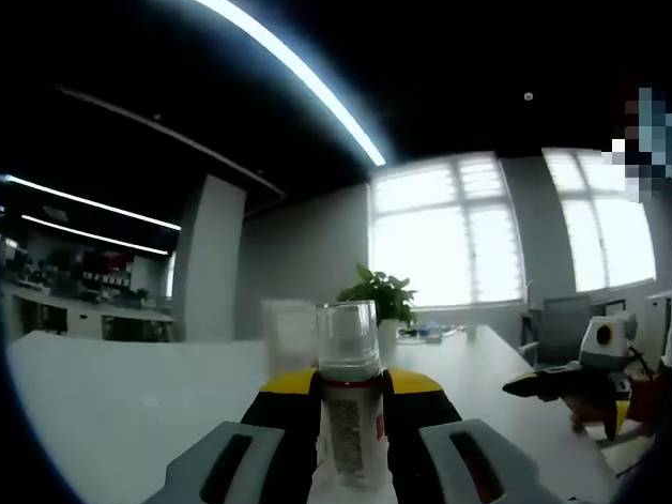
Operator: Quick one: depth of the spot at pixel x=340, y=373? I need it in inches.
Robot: 3.6 in
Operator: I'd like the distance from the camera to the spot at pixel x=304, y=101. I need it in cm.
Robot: 195.8 cm
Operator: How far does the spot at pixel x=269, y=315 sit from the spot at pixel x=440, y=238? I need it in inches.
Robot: 96.6 in
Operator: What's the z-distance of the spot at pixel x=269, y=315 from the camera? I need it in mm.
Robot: 149 mm
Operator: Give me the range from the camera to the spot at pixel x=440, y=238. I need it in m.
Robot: 2.293 m
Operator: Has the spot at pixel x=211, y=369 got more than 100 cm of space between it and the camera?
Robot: no
